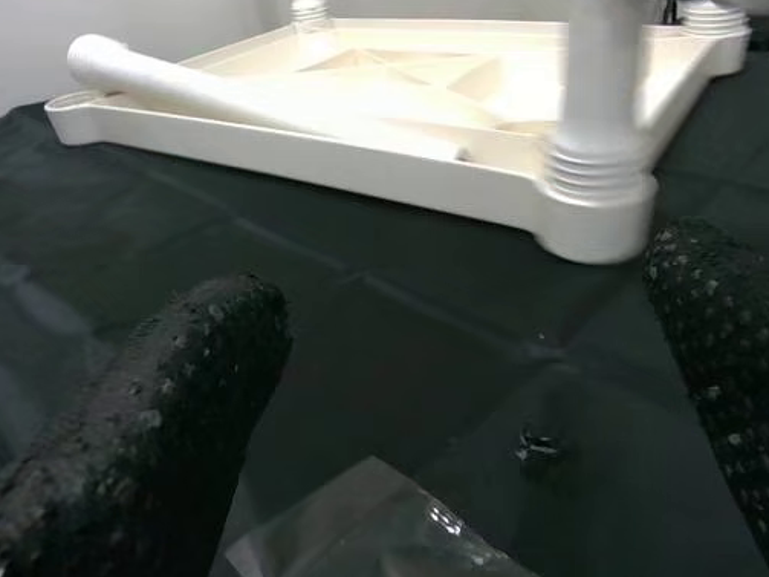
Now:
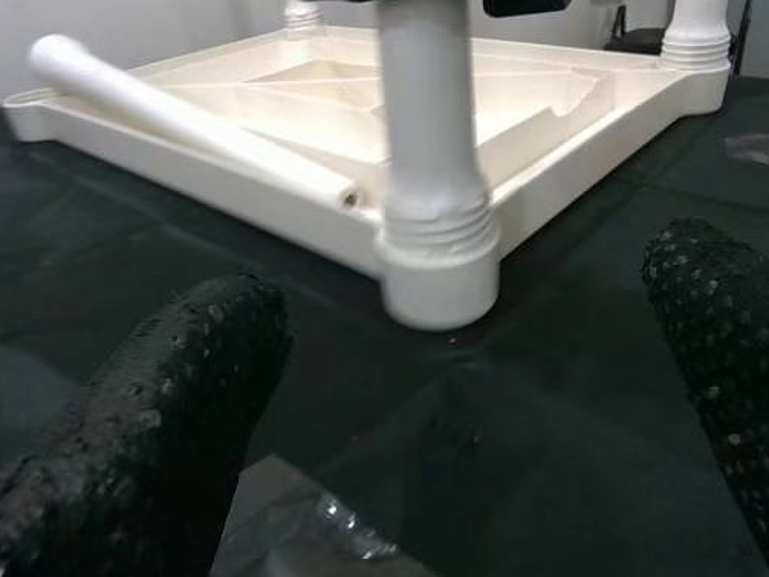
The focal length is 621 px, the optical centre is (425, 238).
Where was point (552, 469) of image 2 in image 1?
[661, 479]
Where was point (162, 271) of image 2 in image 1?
[243, 267]
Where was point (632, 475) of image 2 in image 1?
hidden
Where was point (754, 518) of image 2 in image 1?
on the gripper
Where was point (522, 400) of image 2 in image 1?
[621, 406]
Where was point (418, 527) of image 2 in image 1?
[528, 536]
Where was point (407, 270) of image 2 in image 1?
moved
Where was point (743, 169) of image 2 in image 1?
out of view
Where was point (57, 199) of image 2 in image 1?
[133, 193]
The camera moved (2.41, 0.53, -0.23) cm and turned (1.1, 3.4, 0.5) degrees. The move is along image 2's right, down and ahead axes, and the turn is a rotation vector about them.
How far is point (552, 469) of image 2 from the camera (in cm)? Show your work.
Same point in image 1: (661, 479)
Lens distortion: small
Corrected for the turn = (661, 479) rotated by (-1.1, -3.4, -0.5) degrees = (623, 486)
Disparity in x = 623 - 552 = 71 px
Pixels from centre = 623 - 425 = 198 px
Depth = (focal length * move right - pixels from centre * move ahead) / disparity = (621 * 2.41 - 198 * (-0.23)) / 71 = (1496.61 - (-45.54)) / 71 = 1542.15 / 71 = 21.7 cm
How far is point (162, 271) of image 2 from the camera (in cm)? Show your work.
Same point in image 1: (243, 267)
Lens distortion: small
Corrected for the turn = (243, 267) rotated by (-1.1, -3.4, -0.5) degrees = (202, 281)
Disparity in x = 202 - 162 = 40 px
Pixels from centre = 202 - 425 = -223 px
Depth = (focal length * move right - pixels from centre * move ahead) / disparity = (621 * 2.41 - (-223) * (-0.23)) / 40 = (1496.61 - 51.29) / 40 = 1445.32 / 40 = 36.1 cm
